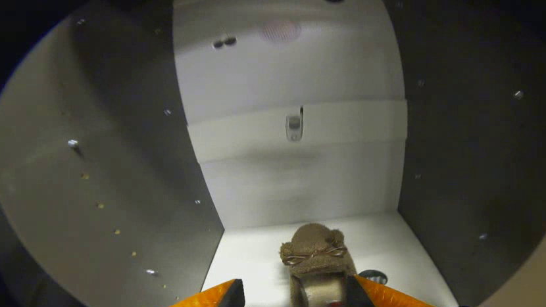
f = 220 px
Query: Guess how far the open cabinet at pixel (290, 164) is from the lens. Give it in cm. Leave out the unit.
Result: 34.6
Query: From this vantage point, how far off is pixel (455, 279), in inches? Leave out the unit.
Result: 5.9
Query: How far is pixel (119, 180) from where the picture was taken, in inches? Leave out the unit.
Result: 6.7
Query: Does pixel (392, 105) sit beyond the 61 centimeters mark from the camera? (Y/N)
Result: N.
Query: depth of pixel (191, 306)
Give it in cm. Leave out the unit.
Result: 8.2
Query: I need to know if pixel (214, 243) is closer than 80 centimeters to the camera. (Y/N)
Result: Y.
